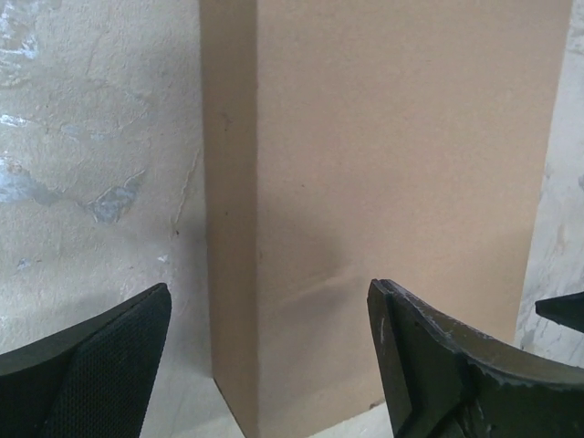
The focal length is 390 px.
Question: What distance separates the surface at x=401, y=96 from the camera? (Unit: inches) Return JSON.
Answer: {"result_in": 6}

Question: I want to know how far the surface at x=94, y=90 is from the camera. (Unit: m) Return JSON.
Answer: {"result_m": 0.16}

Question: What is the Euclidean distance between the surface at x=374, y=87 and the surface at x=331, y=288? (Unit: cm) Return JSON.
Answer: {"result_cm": 8}

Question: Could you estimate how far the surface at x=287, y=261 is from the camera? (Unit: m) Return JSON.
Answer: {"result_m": 0.15}

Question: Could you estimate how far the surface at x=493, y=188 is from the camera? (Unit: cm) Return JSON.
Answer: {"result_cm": 20}

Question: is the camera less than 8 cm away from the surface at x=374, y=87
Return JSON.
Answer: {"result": false}

